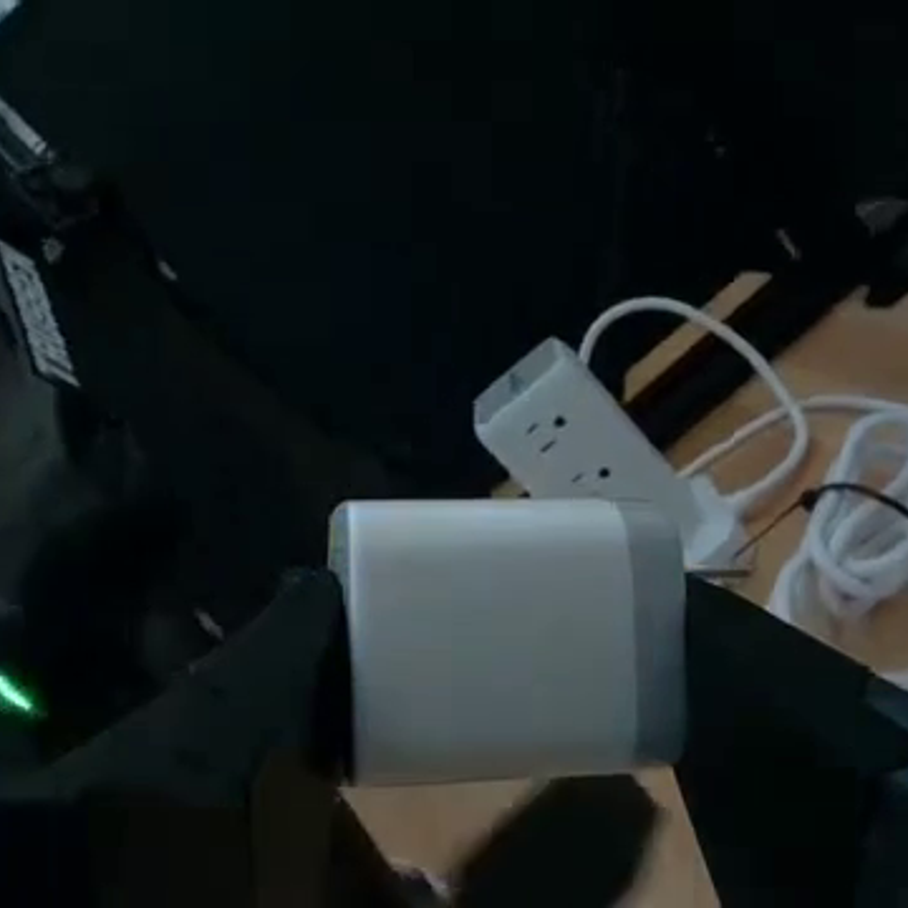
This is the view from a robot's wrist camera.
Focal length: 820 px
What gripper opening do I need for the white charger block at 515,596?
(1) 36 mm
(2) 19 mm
(1)
